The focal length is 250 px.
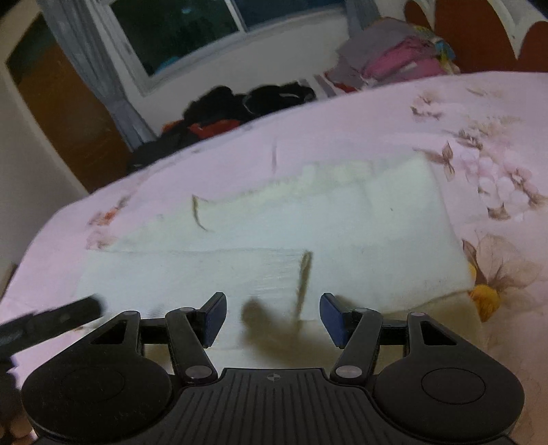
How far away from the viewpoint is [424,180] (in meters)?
0.208

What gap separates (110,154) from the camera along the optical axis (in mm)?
1898

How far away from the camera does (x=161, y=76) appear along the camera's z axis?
1529 millimetres

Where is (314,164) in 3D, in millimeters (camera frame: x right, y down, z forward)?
(45, -81, 277)

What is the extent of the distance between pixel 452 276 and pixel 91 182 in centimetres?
285.4

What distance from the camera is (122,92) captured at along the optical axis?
1497 mm

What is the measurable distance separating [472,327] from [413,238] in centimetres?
8.2

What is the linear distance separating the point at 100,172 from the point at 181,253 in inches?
96.84

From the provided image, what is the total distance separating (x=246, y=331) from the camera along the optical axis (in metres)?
0.176

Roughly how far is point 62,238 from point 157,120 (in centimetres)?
163.1

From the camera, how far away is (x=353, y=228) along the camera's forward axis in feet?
0.665

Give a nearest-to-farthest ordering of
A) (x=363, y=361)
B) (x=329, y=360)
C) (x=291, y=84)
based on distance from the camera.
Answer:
(x=363, y=361)
(x=329, y=360)
(x=291, y=84)

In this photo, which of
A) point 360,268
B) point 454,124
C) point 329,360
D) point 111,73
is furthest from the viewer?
point 111,73

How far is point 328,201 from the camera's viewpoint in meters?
0.233

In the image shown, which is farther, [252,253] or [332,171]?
[332,171]

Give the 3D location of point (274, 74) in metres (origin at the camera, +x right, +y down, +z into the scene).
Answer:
(0.002, -1.145, 1.550)

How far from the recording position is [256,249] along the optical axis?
22.5cm

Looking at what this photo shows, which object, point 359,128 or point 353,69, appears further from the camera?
point 353,69

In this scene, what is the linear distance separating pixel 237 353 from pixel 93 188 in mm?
2786

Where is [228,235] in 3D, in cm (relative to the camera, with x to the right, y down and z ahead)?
(-4.5, -0.1, 25.3)

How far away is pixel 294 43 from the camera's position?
1387 mm

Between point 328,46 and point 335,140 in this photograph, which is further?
point 328,46
